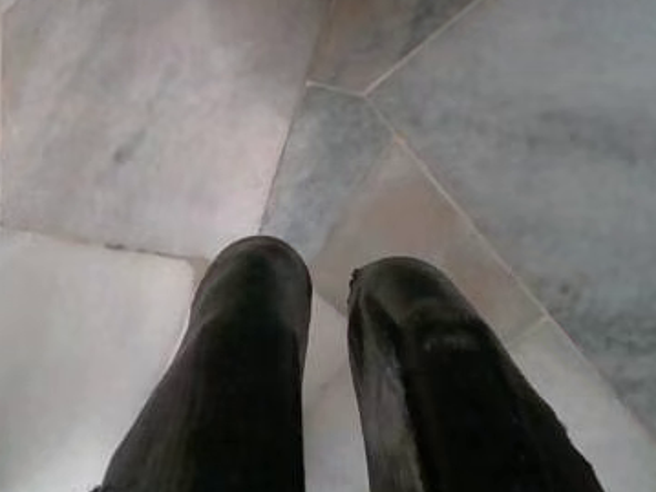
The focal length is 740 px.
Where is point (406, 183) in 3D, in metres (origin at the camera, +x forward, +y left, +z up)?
(0.668, -0.069, 0.056)

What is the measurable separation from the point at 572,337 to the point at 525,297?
0.181ft

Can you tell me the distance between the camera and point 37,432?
636mm

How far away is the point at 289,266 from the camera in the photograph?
10.6 cm

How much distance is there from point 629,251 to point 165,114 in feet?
1.43

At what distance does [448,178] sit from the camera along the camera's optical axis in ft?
2.20

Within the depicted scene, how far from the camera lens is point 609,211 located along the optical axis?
678 mm

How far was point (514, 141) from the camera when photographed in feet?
2.22

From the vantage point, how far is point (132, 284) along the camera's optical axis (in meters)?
0.65

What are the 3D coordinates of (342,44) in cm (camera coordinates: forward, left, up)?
(67.0, -1.2, 18.3)

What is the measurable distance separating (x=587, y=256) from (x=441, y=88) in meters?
0.20

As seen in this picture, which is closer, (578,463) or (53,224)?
(578,463)

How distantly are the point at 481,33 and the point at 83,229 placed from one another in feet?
1.32

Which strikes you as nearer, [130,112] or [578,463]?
[578,463]

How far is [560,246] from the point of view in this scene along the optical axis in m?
0.67

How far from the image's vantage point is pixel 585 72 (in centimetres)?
68.3

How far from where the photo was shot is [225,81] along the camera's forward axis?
663 mm

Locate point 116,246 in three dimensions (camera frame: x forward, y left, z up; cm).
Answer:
(64.9, 19.2, 0.0)

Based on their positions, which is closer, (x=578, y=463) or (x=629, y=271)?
(x=578, y=463)

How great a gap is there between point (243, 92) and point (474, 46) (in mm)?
214

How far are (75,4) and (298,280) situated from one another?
0.64 m
